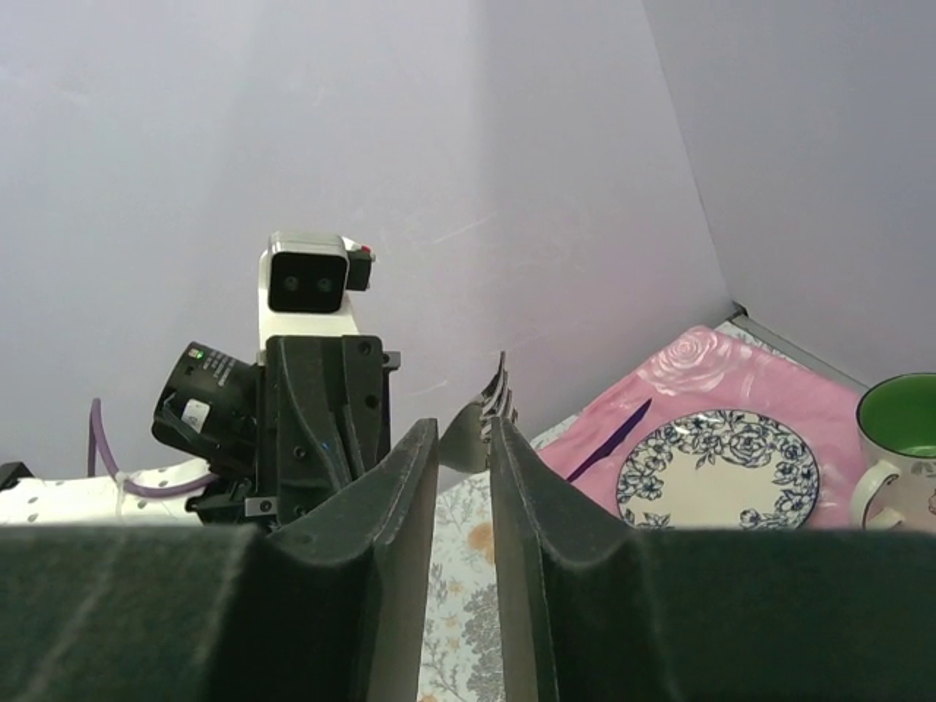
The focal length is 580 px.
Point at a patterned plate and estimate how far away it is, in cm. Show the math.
Pixel: (717, 468)
Opposite edges: (622, 469), (816, 469)
Span in the image = 816 - 622 = 194 px
True span ~ 21.3 cm
Depth = focal length * true span / span in the image = 580 * 21.3 / 194 = 63.7 cm
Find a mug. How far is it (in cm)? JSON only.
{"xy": [895, 413], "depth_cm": 53.3}
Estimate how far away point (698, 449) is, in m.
0.70
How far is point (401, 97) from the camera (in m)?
0.67
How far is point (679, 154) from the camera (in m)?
0.78
